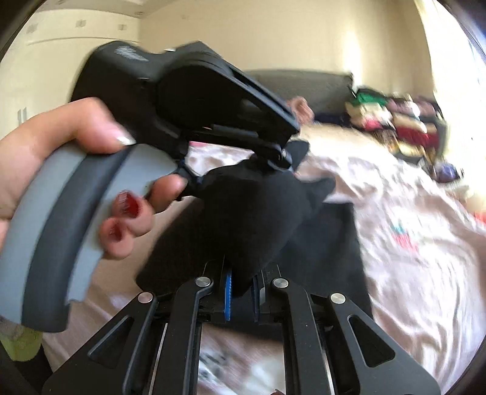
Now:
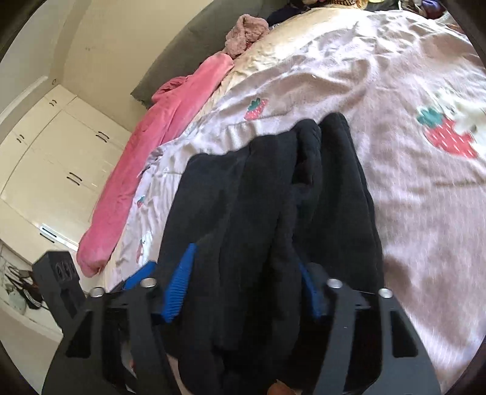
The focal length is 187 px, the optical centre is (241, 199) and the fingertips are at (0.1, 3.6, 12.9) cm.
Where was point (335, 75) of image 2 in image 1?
[353, 186]
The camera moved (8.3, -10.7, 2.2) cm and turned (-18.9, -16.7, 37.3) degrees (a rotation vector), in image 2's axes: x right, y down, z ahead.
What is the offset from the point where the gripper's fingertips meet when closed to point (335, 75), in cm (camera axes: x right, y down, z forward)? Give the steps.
Match in image 1: (353, 186)
Lens distortion: too large to triangulate
Estimated depth ≈ 20.1 cm
Right of the camera ≈ 13.7 cm
Down from the camera ≈ -18.0 cm
From the fingertips = (right, down, depth) − fingertips = (13.7, -18.0, 20.1) − (0.1, 3.6, 12.9) = (13.6, -21.6, 7.2) cm
Would the fingertips close on that exact spot? no
